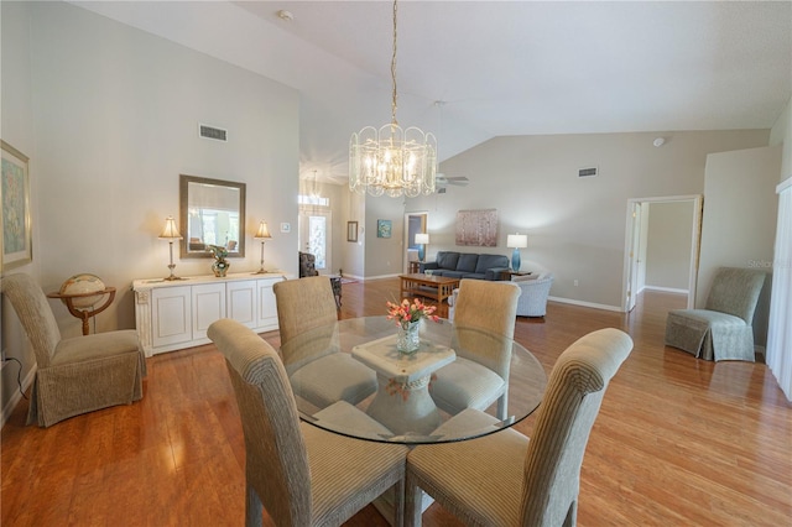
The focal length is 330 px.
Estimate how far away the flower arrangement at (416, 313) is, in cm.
190.0
